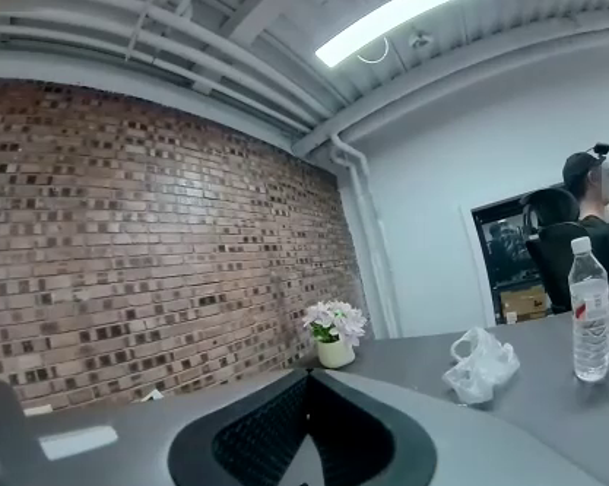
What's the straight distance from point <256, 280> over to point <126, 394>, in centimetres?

98.8 centimetres

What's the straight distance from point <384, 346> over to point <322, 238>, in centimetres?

160.7 centimetres

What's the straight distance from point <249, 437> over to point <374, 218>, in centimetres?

240.3 centimetres

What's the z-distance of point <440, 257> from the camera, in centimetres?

200.3 centimetres

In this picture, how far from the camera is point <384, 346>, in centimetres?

66.0 centimetres

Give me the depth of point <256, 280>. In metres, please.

1.457 metres

